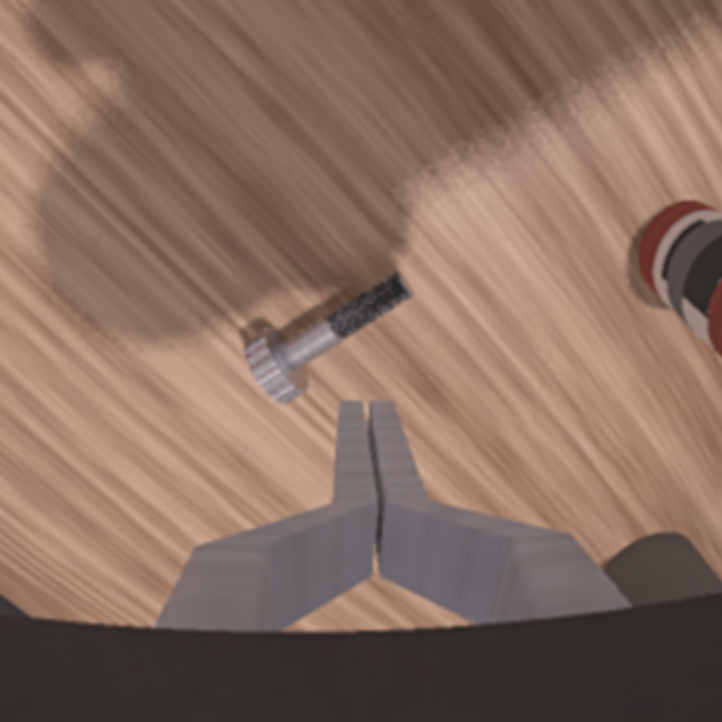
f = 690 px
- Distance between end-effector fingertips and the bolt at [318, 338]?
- About 13.7 cm from the bolt at [318, 338].
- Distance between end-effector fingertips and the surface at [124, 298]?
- About 17.5 cm from the surface at [124, 298].
